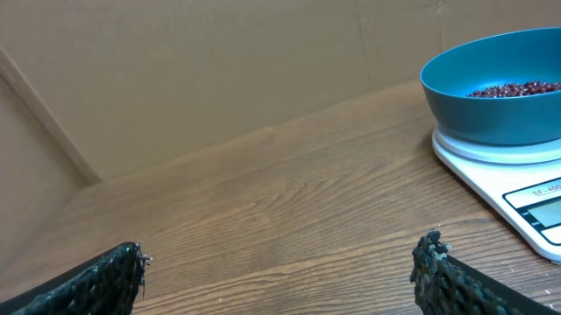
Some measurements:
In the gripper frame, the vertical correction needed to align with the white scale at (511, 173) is 2 inches down.
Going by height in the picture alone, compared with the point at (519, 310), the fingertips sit higher.
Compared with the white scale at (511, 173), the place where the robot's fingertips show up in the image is lower.
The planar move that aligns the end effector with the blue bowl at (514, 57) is 11 inches right and 1 inch up.
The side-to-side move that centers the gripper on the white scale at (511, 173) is 9 inches right.
